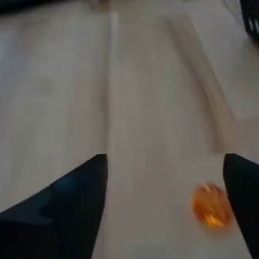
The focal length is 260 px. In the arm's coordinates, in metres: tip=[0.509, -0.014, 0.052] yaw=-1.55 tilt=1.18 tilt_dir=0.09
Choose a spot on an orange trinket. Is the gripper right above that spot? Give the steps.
Orange trinket: pixel (211, 204)
Where the gripper would land: (178, 222)
Gap right in the picture ≈ 0.020 m
Gap up in the picture ≈ 0.008 m
Picture right, in the arm's axes = (cos(yaw), sin(yaw)) = (cos(-1.55), sin(-1.55)) = (0.021, -1.000)
Picture up, in the arm's axes = (-sin(yaw), cos(yaw)) = (1.000, 0.021)
Move = gap right × picture right + gap up × picture up = 0.020 × (0.021, -1.000) + 0.008 × (1.000, 0.021) = (0.008, -0.020) m
Target = tip + move = (0.509, -0.014) + (0.008, -0.020) = (0.517, -0.034) m
Distance to move = √(0.008² + (-0.020)²) = 0.022 m
Lined up (within 0.02 m)? 0.022 ≥ 0.02, so no
